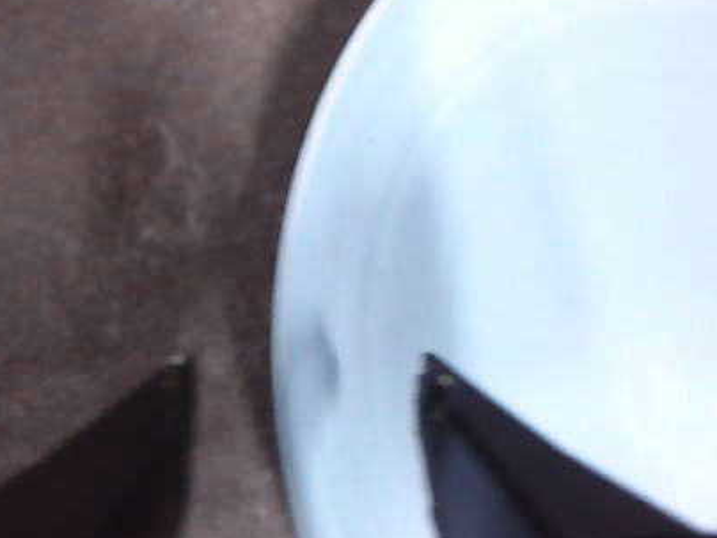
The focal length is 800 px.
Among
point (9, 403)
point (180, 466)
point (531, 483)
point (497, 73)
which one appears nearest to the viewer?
point (531, 483)

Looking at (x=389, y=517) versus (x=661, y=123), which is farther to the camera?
(x=661, y=123)

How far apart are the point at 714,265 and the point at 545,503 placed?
123mm

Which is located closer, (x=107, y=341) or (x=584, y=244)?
(x=107, y=341)

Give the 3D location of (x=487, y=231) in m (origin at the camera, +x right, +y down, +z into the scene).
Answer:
(0.027, -0.008, 0.171)

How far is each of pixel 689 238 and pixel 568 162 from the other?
0.114 feet

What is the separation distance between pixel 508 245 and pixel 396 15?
2.11 inches

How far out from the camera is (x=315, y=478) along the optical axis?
0.457ft

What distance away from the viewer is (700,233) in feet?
0.62

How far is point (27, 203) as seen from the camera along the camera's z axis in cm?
14.4

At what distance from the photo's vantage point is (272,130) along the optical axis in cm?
16.1

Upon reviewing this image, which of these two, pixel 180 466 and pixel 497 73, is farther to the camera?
pixel 497 73

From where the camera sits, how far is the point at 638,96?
0.609 feet

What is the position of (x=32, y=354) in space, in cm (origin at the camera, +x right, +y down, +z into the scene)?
(-5.8, 1.5, 14.3)

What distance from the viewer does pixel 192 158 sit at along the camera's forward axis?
15.5 cm

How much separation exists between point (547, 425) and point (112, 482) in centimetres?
10.7

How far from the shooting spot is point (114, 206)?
149 millimetres

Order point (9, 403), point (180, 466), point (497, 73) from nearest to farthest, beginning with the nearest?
point (180, 466) < point (9, 403) < point (497, 73)

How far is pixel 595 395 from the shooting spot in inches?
7.04

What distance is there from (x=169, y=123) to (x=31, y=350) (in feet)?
0.16

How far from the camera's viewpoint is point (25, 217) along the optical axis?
0.14m

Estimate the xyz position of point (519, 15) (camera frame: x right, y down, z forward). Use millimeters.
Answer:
(34, -54, 172)
